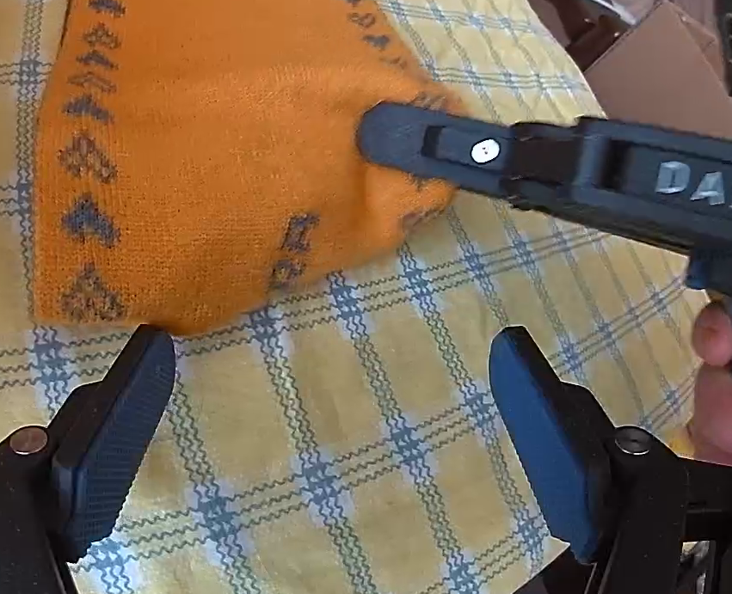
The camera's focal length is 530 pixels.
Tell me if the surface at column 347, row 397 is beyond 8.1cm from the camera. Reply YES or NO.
YES.
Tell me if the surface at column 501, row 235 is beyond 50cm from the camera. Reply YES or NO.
NO.
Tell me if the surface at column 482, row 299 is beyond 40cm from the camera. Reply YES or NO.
NO.
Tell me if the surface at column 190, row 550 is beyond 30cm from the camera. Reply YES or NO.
NO.
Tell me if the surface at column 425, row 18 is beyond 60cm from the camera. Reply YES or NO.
NO.
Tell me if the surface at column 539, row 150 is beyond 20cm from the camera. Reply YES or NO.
NO.
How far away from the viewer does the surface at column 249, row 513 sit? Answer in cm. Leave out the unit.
12.6
